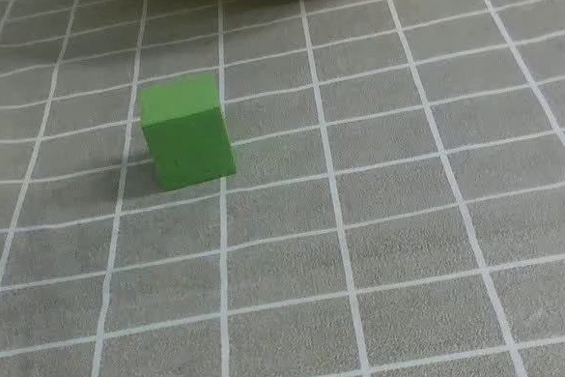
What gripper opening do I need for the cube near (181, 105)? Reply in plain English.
Probably around 3.5 cm.
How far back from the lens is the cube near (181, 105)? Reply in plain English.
Roughly 38.4 cm.
